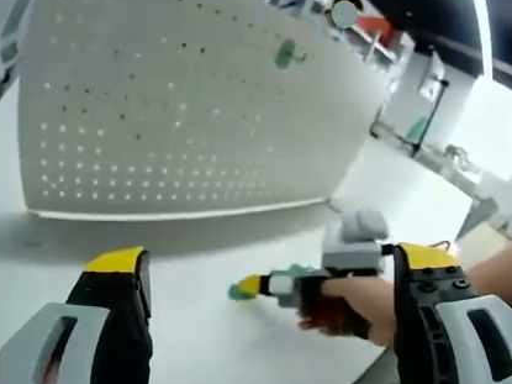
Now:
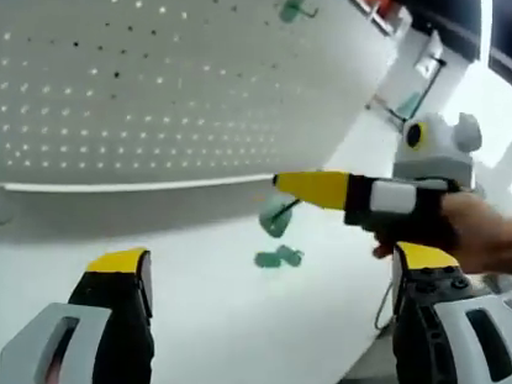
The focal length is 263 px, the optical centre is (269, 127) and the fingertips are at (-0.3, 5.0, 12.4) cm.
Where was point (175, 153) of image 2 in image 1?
[193, 186]
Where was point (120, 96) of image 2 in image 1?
[143, 137]
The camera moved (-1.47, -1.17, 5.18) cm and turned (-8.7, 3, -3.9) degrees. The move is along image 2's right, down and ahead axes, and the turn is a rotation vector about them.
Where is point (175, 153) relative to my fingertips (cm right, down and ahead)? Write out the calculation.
In image 1: (193, 186)
Lens distortion: too large to triangulate
Depth ~ 35.8 cm
Right of the camera ~ -13.3 cm
Down from the camera ~ 3.7 cm
From the fingertips = (right, down, depth) - fingertips = (-13.3, 3.7, 35.8) - (-0.3, 5.0, 12.4) = (-13.0, -1.3, 23.4) cm
Between the fingers? no
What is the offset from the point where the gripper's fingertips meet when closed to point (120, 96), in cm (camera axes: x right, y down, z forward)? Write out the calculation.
In image 1: (143, 137)
Lens distortion: too large to triangulate
Depth ~ 25.5 cm
Right of the camera ~ -16.4 cm
Down from the camera ~ -3.4 cm
From the fingertips = (right, down, depth) - fingertips = (-16.4, -3.4, 25.5) - (-0.3, 5.0, 12.4) = (-16.1, -8.4, 13.1) cm
Between the fingers? no
